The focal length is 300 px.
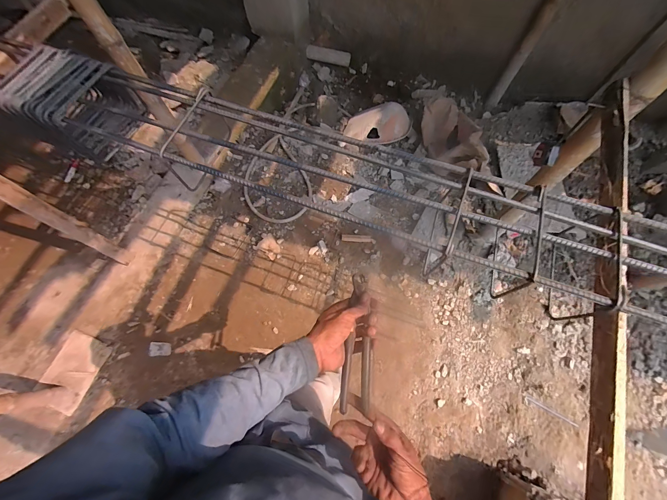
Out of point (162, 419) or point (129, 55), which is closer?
point (162, 419)

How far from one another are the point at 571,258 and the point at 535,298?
0.262 meters

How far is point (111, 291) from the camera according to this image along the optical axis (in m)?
1.387

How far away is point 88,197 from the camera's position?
5.460 ft

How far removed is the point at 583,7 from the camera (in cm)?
168.8

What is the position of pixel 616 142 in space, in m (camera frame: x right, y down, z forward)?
(0.621, -0.235, 0.653)

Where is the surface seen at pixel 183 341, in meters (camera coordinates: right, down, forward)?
(-0.685, 0.417, 1.355)

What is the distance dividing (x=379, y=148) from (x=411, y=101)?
0.587 metres

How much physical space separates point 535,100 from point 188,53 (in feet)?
8.370

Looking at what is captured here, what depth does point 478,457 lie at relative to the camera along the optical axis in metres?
1.142

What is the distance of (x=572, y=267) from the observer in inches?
53.56

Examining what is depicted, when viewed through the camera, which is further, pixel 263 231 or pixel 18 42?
pixel 263 231

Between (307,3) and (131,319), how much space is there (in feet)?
7.410

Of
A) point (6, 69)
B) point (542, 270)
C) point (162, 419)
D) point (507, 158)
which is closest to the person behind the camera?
point (162, 419)

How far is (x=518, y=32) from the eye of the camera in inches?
71.44

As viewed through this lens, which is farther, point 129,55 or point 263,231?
point 263,231

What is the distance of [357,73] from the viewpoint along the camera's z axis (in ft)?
7.689

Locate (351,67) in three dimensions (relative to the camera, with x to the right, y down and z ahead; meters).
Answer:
(0.144, -1.436, 2.335)

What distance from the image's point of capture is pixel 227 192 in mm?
1650

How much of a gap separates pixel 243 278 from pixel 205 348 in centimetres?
35.7

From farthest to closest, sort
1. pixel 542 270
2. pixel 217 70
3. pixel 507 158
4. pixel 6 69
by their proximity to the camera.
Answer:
pixel 217 70 > pixel 507 158 > pixel 542 270 > pixel 6 69

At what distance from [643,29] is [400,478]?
2460 millimetres

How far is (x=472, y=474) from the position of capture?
1121 mm
